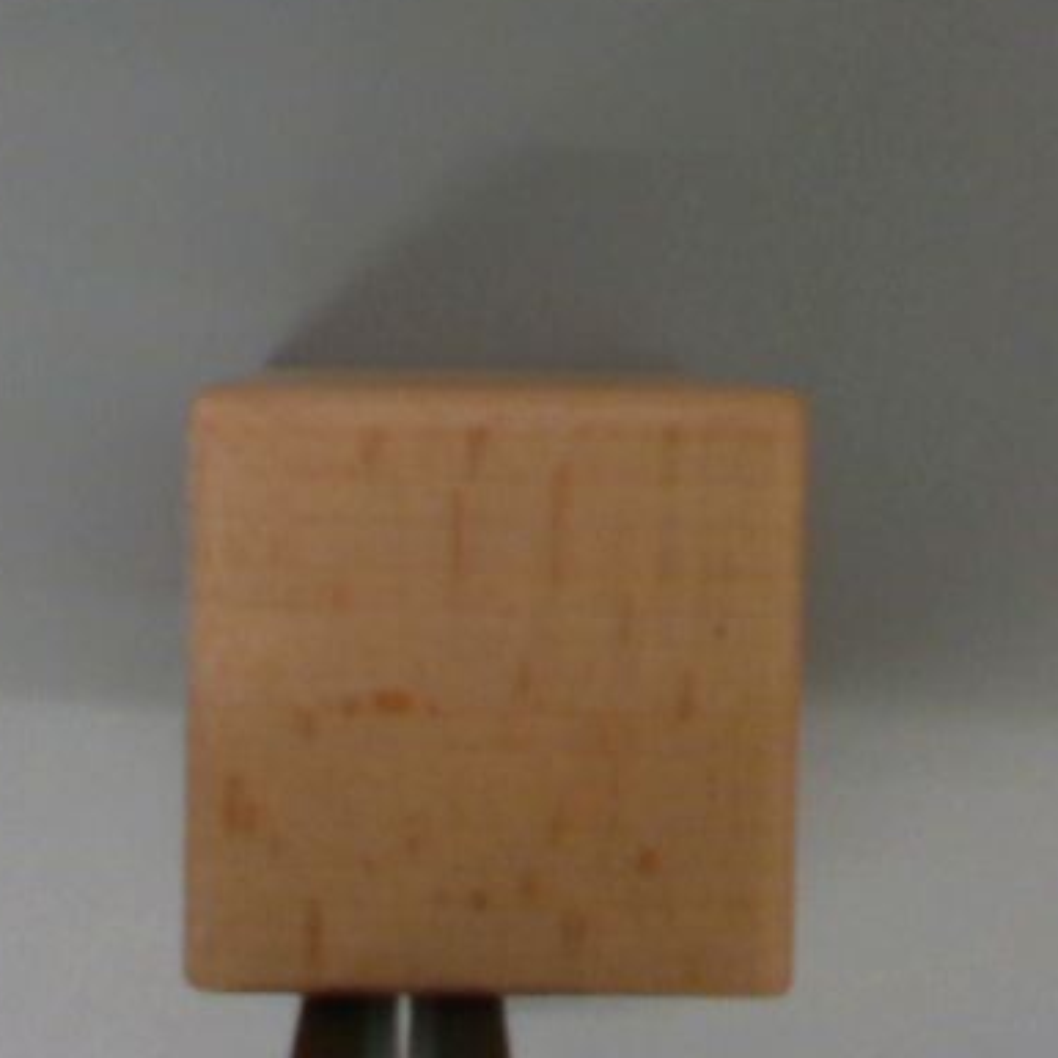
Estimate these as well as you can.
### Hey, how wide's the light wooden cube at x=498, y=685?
~41 mm

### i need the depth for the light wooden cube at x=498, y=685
~113 mm

